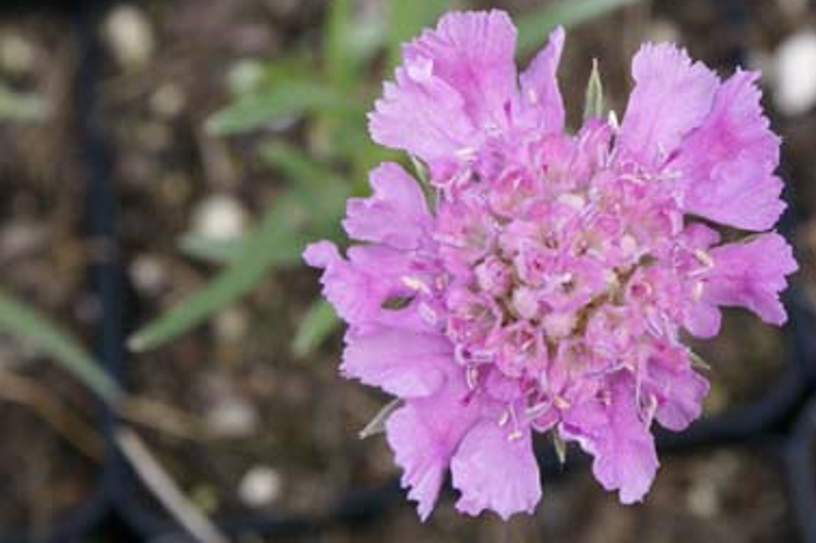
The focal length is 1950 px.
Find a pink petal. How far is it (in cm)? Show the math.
Location: (732, 161)
Endpoints: (732, 226), (736, 72)
Apparent size = √((736 − 732)² + (226 − 72)²) = 154 px
True size ≈ 1.4 cm
Depth = focal length × true size ÷ apparent size = 1950 × 1.4 ÷ 154 = 17.7 cm
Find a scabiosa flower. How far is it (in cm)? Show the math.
Location: (548, 258)
Endpoints: (405, 483), (687, 59)
Apparent size = √((687 − 405)² + (483 − 59)²) = 509 px
True size ≈ 4.7 cm
Depth = focal length × true size ÷ apparent size = 1950 × 4.7 ÷ 509 = 18.0 cm
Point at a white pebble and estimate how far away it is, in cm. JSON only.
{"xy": [804, 72], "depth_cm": 27.5}
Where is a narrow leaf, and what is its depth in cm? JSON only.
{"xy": [581, 9], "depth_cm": 21.5}
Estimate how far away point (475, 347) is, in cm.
18.1
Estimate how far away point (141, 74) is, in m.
0.27
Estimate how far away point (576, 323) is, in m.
0.18
